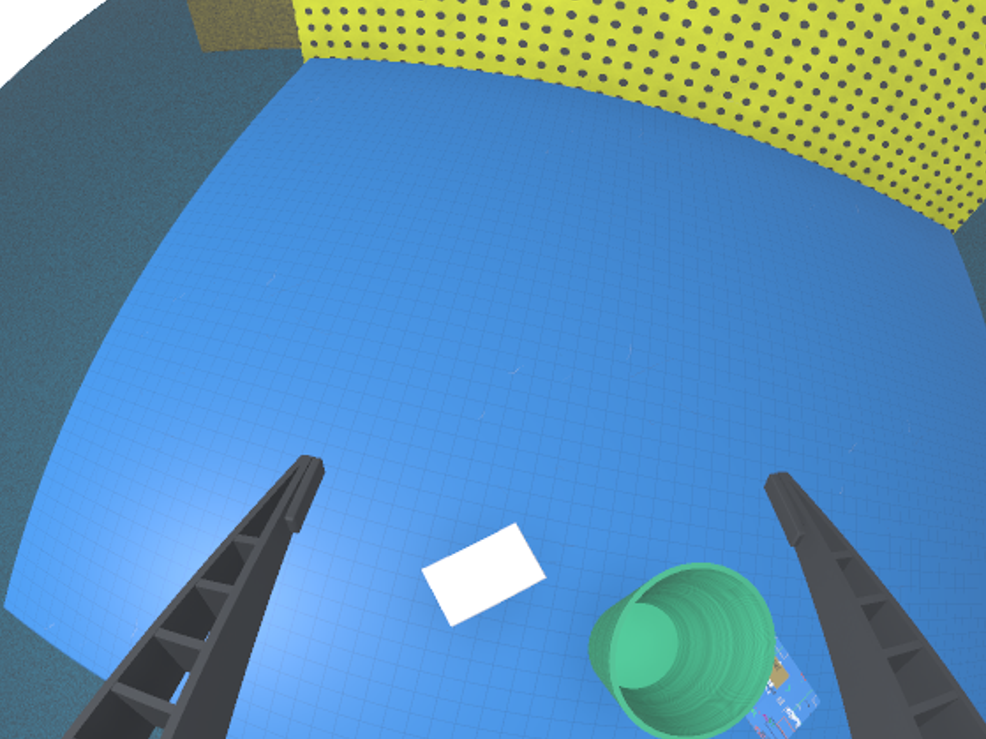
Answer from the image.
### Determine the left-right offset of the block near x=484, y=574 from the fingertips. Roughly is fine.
Left: 2 cm.

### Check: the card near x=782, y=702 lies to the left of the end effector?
No.

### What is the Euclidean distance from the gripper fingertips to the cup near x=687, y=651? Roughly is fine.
25 cm.

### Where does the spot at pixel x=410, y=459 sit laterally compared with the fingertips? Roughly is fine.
Left: 8 cm.

